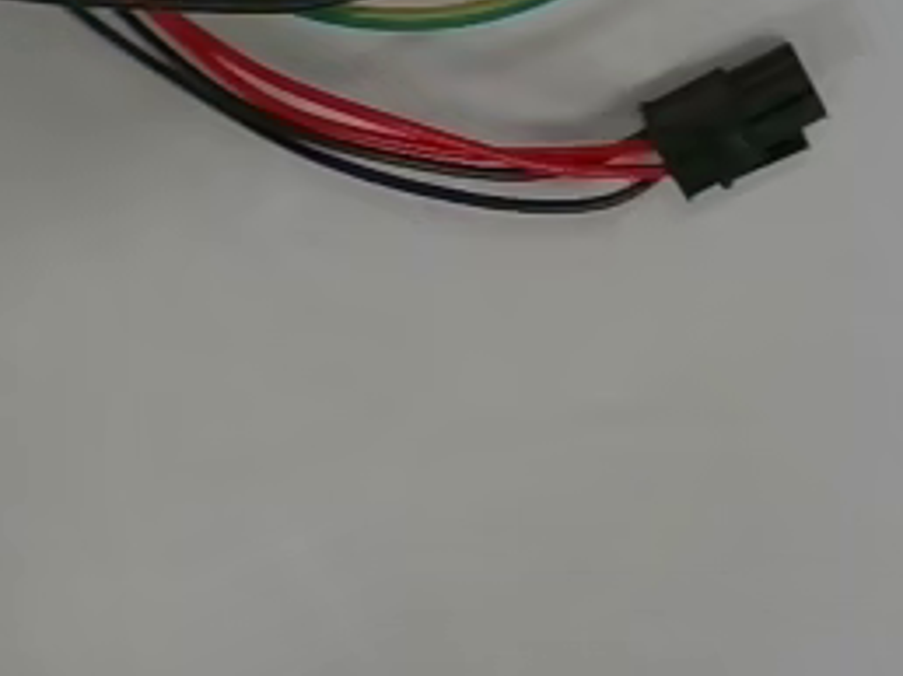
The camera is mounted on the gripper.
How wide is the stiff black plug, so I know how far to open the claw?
About 1.8 centimetres, judging by the image.

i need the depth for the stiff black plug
The stiff black plug sits about 22.2 centimetres away.

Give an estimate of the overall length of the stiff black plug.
Best guess, 2.6 centimetres.

